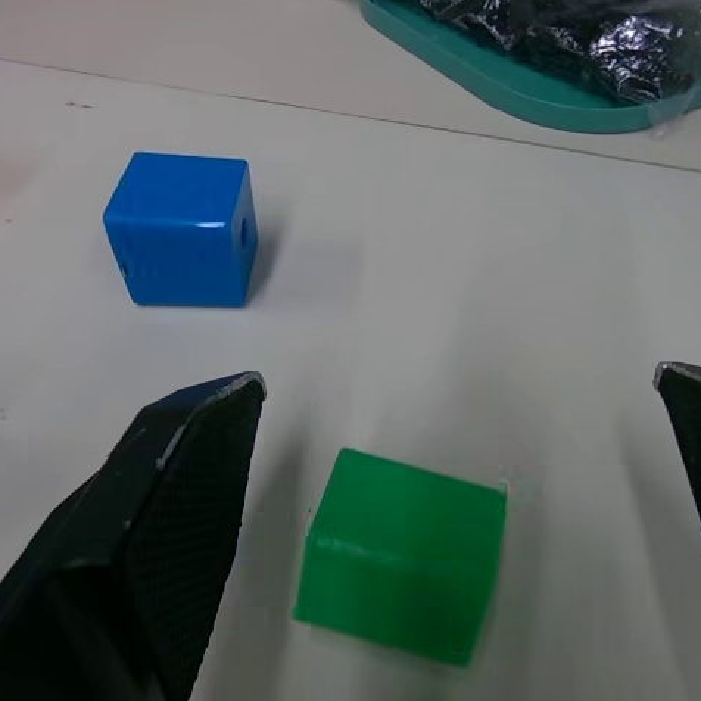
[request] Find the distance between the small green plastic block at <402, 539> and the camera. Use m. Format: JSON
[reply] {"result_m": 0.090}
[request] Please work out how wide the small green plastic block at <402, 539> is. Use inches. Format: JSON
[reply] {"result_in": 1.2}
